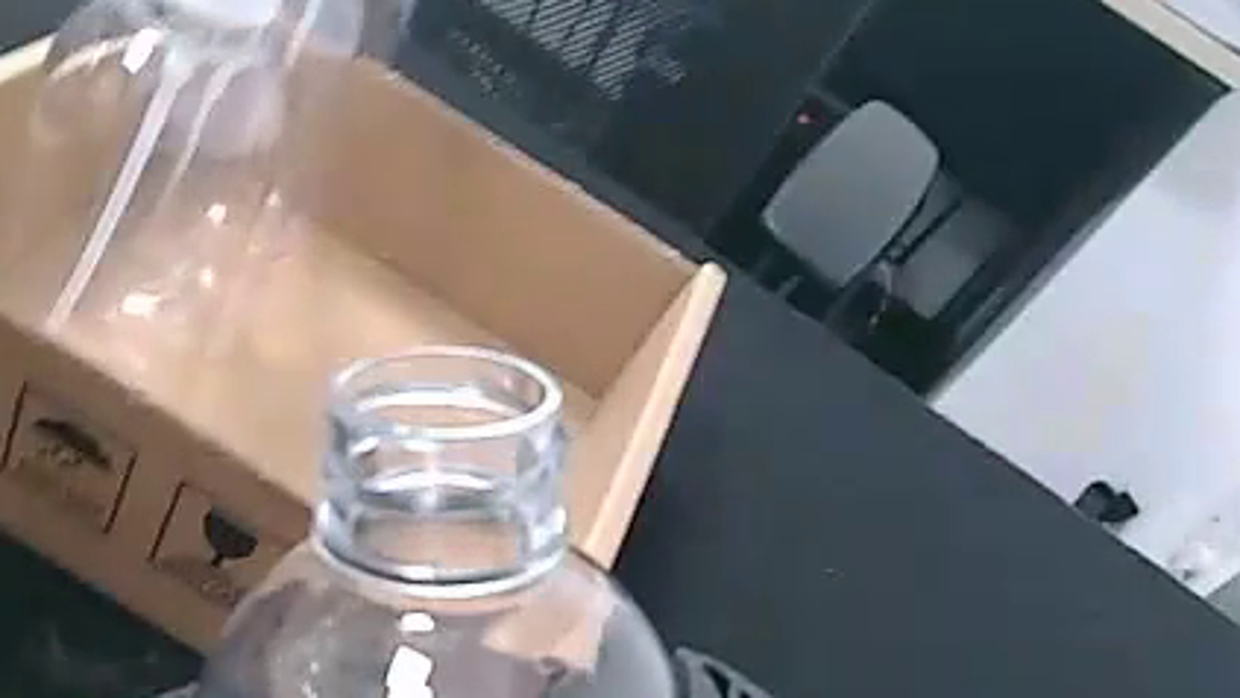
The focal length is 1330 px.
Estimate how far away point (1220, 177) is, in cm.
140.1
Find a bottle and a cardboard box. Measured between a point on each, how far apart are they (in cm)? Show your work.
Bottle: at (156, 124), depth ≈ 22.4 cm
Cardboard box: at (171, 491), depth ≈ 23.3 cm
Gap across the image ≈ 6.2 cm
Depth gap = 23.3 - 22.4 = 0.9 cm
Straight-line distance = √(gap across the image² + depth gap²) = √(6.2² + 0.9²) = 6.3 cm
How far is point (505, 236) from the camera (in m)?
0.359
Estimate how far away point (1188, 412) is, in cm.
143.6
